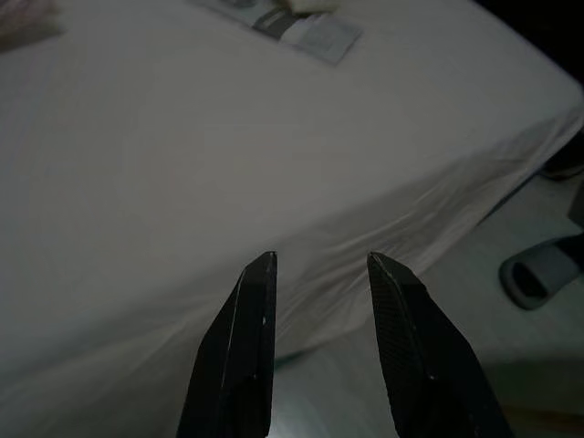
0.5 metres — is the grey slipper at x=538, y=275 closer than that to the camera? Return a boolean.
False

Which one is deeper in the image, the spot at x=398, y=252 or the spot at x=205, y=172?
The spot at x=398, y=252

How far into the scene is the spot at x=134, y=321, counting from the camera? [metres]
0.246 metres

